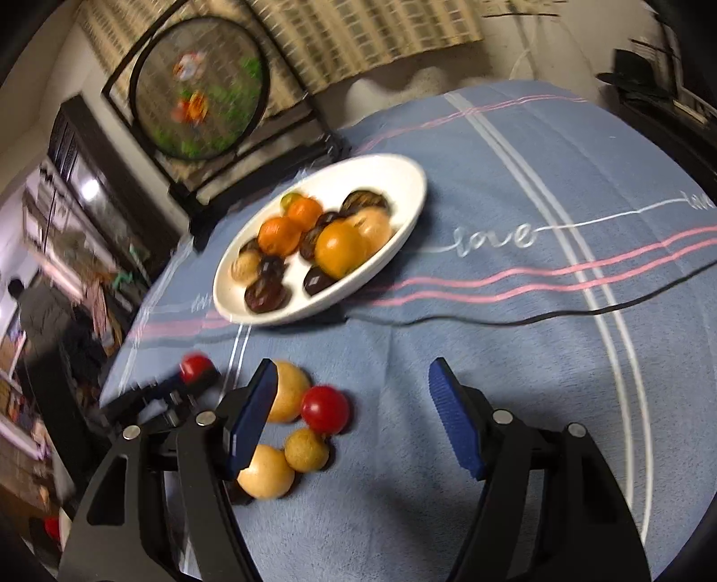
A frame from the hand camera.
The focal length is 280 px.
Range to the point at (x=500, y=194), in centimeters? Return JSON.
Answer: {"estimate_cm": 20.5}
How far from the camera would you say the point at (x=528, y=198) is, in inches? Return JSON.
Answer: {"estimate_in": 7.3}
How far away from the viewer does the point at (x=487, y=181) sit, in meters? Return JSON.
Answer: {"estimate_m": 0.223}
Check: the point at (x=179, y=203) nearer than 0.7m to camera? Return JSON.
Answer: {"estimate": true}
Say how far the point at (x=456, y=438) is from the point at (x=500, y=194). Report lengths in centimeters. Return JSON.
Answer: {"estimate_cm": 20.7}
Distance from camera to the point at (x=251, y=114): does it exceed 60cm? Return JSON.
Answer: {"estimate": false}
